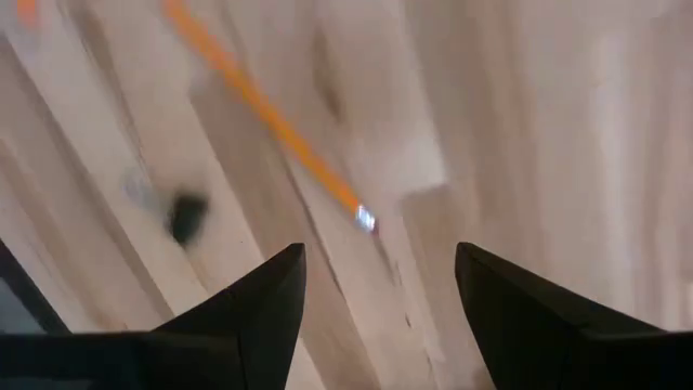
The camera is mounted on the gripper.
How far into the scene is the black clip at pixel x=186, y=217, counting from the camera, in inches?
The depth is 8.9 inches.
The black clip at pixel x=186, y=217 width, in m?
I'd estimate 0.021 metres.
